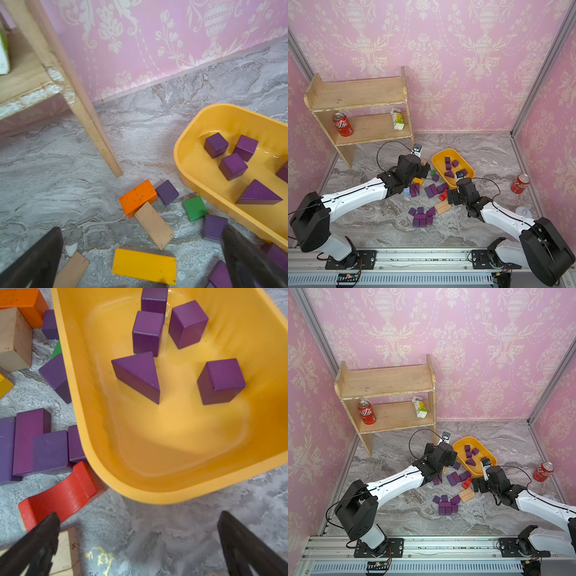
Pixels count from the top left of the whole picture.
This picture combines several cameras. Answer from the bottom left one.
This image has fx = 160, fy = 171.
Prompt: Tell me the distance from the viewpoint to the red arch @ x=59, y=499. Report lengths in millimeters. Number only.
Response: 137

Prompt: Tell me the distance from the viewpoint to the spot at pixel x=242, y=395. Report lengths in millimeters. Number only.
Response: 169

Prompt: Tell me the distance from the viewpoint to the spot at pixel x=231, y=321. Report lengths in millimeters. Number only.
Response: 163

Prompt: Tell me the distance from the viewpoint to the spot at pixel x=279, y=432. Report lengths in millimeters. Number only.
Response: 129

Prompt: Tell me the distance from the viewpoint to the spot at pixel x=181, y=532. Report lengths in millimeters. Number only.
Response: 143

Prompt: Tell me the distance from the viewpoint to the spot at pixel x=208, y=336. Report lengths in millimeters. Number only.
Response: 193

